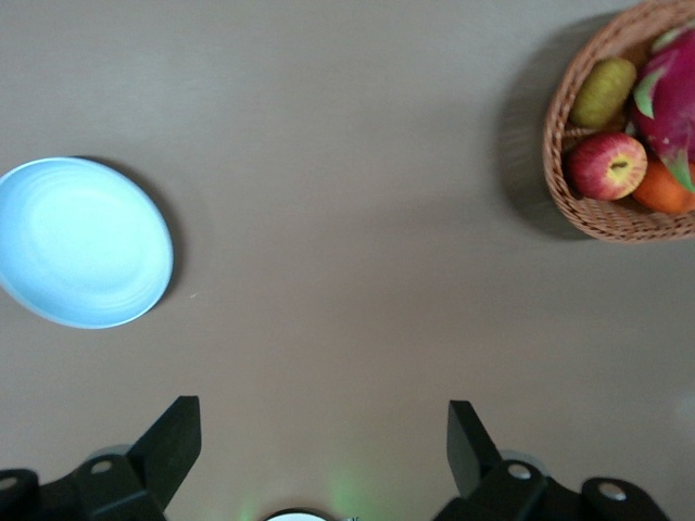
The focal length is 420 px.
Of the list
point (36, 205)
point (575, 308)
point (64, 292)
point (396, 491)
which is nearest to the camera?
point (36, 205)

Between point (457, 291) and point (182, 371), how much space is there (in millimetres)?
376

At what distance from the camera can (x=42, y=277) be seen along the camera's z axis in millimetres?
487

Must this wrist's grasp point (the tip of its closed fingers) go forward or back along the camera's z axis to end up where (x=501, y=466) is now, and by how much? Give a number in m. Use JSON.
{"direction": "back", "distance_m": 0.055}

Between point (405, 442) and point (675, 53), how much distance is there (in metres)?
0.564

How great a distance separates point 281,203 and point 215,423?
332mm

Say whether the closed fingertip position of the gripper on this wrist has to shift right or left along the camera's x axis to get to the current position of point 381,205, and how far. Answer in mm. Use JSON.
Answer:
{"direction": "right", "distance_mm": 46}

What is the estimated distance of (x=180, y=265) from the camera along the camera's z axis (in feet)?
1.651

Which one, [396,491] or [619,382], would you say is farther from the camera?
[396,491]

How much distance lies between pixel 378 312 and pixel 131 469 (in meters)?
0.450

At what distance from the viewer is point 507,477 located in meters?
0.103

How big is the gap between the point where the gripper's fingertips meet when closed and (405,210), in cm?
36.6

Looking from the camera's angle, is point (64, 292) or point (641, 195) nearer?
point (641, 195)

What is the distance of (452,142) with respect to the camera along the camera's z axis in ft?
1.559

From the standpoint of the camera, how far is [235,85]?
43.8 centimetres

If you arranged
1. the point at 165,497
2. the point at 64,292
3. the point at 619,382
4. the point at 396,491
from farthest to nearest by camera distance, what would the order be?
1. the point at 396,491
2. the point at 619,382
3. the point at 64,292
4. the point at 165,497

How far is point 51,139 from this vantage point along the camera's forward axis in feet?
1.455

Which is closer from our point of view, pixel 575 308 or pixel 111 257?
pixel 111 257

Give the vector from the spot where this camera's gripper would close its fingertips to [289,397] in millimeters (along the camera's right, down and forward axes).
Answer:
(-75, 122, 419)

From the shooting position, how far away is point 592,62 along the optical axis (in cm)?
39.6

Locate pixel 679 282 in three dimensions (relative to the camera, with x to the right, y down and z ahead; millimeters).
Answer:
(444, 24, 563)

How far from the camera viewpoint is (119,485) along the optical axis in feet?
0.315

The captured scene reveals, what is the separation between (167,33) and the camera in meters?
0.417

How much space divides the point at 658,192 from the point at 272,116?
42.1cm

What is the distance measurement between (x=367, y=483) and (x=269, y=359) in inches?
10.57

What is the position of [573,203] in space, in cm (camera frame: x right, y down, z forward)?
(23.7, -6.5, 44.4)

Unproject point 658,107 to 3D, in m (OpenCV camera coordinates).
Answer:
(0.294, -0.150, 0.399)
